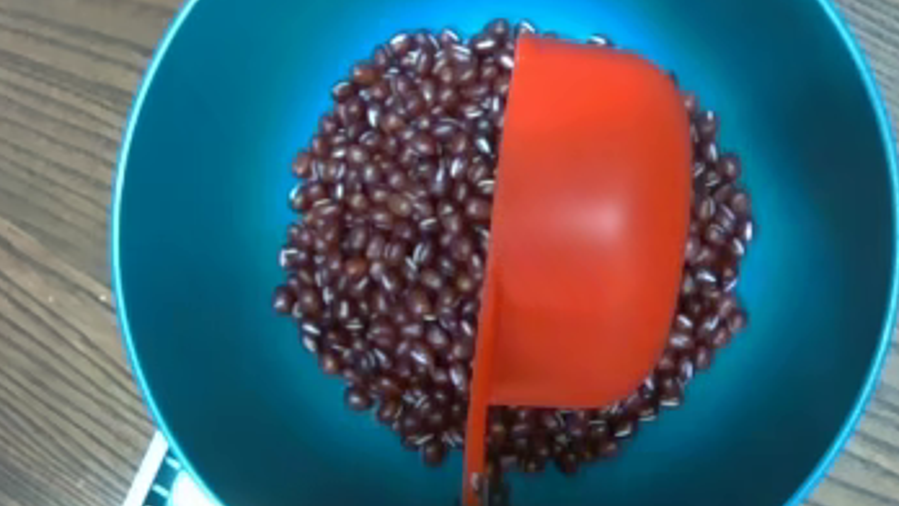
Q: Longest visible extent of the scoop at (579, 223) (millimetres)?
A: Maybe 57 millimetres.
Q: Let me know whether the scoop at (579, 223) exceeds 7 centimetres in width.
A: No
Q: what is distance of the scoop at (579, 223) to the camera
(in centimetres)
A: 11.8 centimetres, roughly.
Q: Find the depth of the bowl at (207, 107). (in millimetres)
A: Looks like 200 millimetres.
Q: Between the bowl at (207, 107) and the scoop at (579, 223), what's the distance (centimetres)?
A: They're about 11.9 centimetres apart.
